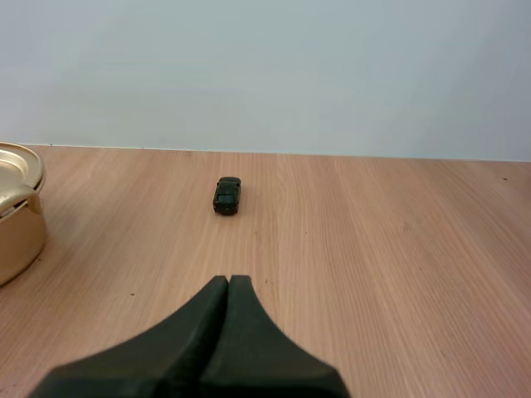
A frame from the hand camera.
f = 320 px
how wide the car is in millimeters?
approximately 29 millimetres
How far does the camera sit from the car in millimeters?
approximately 359 millimetres
